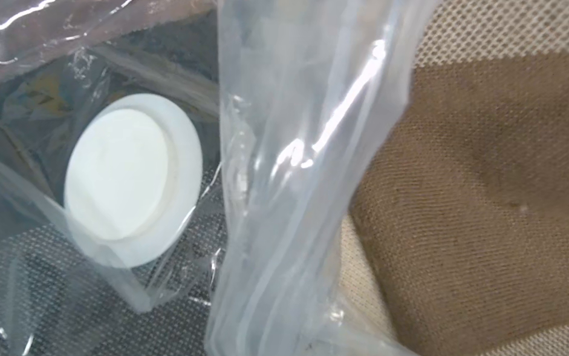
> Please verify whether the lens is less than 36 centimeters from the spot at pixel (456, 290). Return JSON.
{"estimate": true}
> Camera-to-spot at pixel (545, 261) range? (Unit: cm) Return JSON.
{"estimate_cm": 14.1}
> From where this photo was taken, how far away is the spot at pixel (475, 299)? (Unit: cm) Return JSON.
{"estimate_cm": 15.1}
